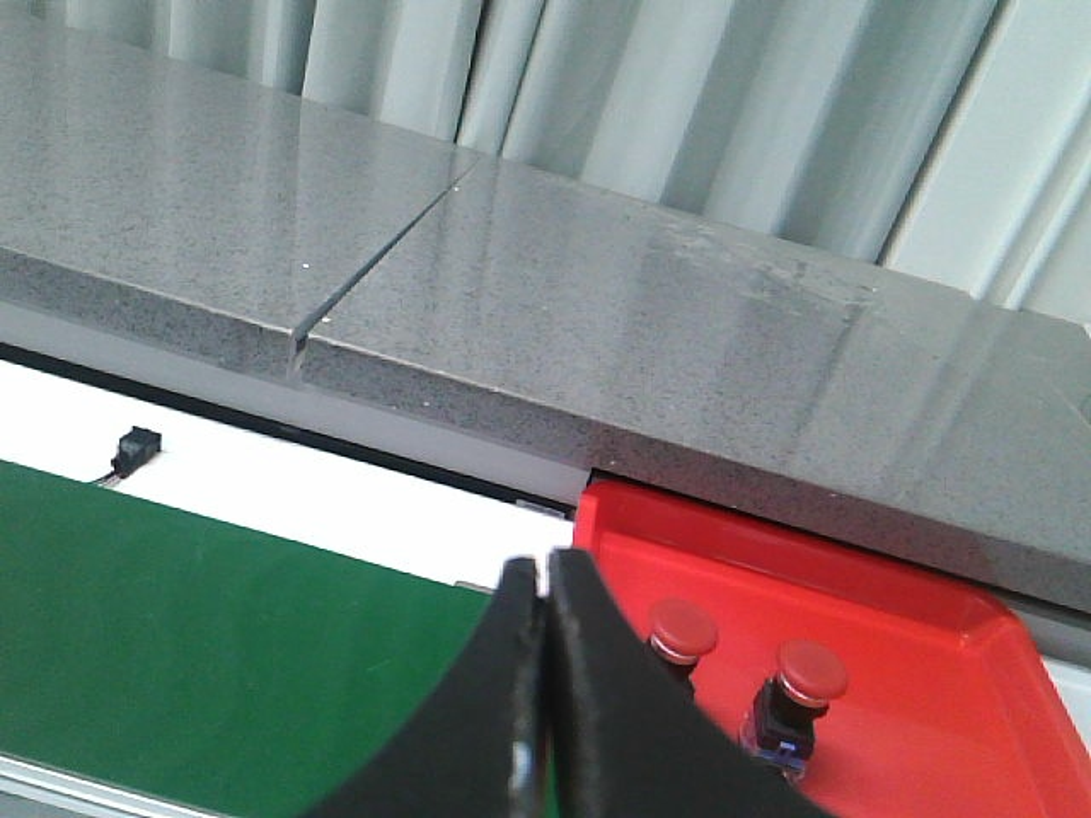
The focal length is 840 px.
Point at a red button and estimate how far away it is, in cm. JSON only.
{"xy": [684, 629], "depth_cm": 44.9}
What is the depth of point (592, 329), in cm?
70.8
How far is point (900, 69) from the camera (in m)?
1.059
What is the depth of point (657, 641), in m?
0.446
